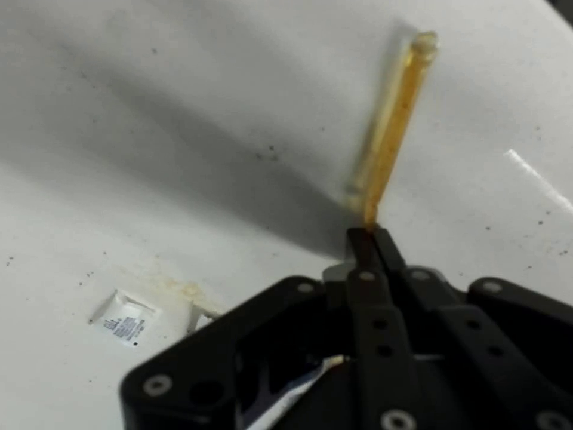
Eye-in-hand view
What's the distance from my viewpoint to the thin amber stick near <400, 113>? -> Close to 14.0 cm.
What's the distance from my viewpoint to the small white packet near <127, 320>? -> Close to 21.8 cm.
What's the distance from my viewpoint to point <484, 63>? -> Close to 12.9 cm.
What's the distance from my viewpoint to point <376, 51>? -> Close to 13.1 cm.
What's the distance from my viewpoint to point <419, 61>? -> Close to 13.0 cm.
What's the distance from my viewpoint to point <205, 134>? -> Close to 15.5 cm.
